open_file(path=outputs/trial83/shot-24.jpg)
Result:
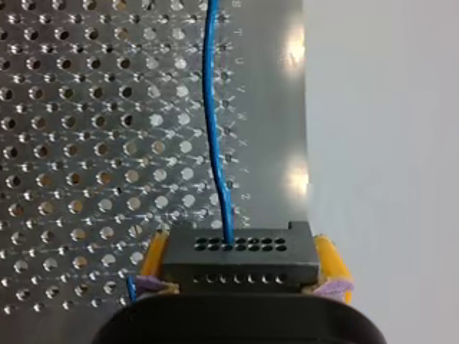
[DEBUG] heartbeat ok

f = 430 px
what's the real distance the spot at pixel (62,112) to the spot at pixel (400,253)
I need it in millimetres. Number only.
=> 284
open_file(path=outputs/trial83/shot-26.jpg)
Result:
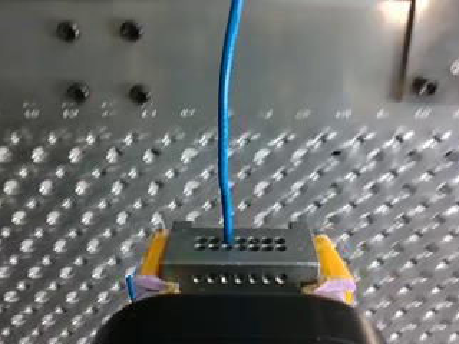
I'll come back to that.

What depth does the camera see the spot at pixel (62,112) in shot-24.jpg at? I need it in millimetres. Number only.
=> 306
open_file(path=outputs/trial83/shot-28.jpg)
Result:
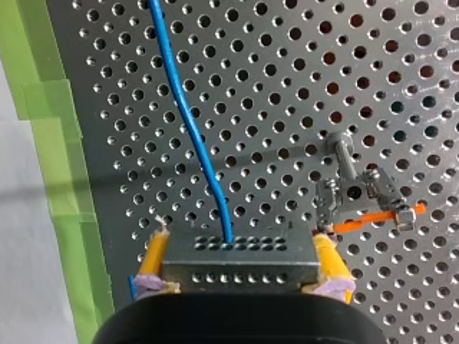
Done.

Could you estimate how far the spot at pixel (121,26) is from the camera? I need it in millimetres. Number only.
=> 317
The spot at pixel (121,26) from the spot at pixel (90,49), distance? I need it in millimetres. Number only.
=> 29
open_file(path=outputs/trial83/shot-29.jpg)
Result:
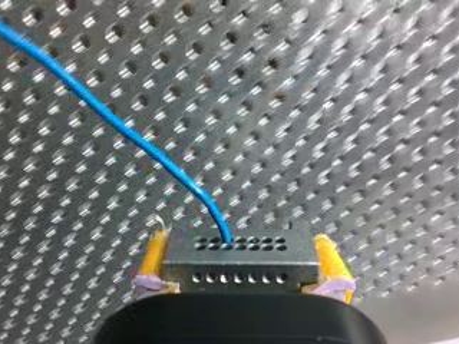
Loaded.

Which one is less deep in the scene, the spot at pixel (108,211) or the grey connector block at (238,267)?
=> grey connector block at (238,267)
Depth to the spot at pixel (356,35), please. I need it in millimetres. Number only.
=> 245
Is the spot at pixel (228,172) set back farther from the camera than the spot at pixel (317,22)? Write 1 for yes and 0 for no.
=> 1
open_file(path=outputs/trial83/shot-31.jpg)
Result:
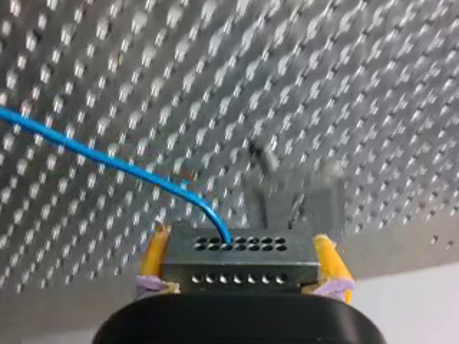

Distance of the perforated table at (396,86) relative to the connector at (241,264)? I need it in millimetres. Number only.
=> 217
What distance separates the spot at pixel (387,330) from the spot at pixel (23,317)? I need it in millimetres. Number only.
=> 348
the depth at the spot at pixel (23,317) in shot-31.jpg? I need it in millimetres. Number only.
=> 370
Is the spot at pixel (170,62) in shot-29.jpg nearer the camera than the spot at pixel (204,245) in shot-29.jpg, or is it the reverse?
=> spot at pixel (204,245) in shot-29.jpg
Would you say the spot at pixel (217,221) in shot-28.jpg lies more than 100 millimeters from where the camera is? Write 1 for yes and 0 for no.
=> 1
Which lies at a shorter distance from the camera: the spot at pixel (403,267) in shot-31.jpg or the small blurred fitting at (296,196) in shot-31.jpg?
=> small blurred fitting at (296,196) in shot-31.jpg
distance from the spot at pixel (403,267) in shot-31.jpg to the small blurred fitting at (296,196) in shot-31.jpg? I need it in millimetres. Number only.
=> 249
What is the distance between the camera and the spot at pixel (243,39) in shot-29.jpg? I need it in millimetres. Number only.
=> 246
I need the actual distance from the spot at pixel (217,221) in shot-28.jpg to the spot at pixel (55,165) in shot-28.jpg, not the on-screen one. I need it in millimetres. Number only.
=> 140
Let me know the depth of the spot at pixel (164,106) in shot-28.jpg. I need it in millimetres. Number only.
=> 324
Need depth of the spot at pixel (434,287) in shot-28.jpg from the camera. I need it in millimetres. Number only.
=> 318
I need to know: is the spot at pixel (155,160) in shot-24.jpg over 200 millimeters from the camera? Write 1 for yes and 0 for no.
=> 1
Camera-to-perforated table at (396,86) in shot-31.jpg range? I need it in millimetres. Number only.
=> 287
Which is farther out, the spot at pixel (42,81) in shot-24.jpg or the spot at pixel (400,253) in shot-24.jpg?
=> spot at pixel (400,253) in shot-24.jpg
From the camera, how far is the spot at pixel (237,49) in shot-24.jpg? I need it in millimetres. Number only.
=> 318
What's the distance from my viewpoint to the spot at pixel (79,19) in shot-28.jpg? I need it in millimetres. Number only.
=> 321
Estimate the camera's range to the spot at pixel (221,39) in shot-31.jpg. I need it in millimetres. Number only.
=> 257
